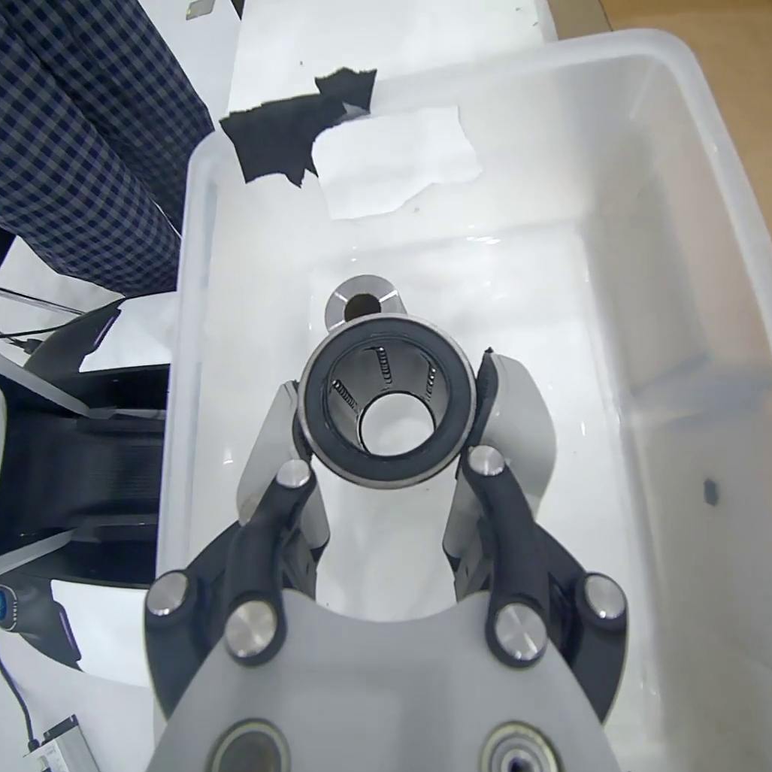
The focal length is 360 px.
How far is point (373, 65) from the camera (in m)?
0.267
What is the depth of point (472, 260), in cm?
21.4
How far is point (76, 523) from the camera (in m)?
0.503
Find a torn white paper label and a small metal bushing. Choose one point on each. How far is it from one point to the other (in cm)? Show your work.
Torn white paper label: at (392, 161), depth ≈ 16.0 cm
Small metal bushing: at (364, 301), depth ≈ 17.0 cm
Difference across the image ≈ 6.4 cm
Depth difference = 17.0 − 16.0 = 1.0 cm
Distance = √(difference across the image² + depth difference²) = √(6.4² + 1.0²) = 6.5 cm
